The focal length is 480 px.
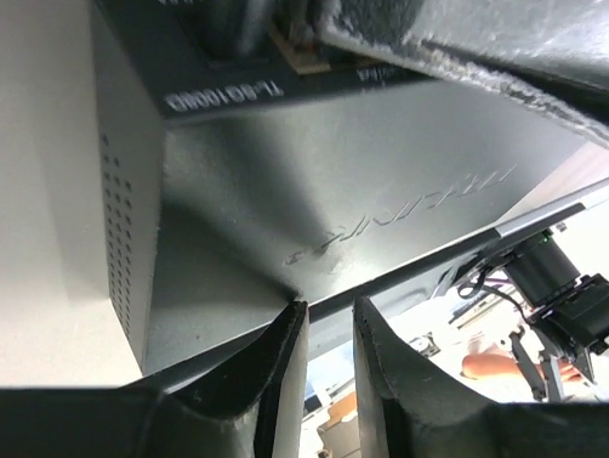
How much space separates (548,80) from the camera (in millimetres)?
65

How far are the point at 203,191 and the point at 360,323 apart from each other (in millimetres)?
63

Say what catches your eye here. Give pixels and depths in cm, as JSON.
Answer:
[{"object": "likely light switch", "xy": [330, 198], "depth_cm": 9.3}]

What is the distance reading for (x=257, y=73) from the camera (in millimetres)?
63

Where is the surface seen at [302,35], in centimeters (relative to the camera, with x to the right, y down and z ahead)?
(0.0, -2.5, 6.3)

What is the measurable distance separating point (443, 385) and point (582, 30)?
0.187 feet

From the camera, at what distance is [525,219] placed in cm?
43.2

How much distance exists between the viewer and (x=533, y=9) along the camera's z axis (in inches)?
2.31

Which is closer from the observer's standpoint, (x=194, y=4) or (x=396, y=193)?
(x=194, y=4)

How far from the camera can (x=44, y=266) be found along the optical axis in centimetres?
10.7

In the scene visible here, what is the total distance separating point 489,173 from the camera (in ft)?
0.442

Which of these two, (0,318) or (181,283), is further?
(0,318)

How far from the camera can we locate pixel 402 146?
0.296 ft

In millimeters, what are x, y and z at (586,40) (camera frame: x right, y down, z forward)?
(38, -25, 62)

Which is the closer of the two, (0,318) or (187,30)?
(187,30)

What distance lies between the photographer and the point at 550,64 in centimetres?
6.4

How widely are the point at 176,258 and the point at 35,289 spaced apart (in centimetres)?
5.2

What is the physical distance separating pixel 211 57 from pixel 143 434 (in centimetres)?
4.7
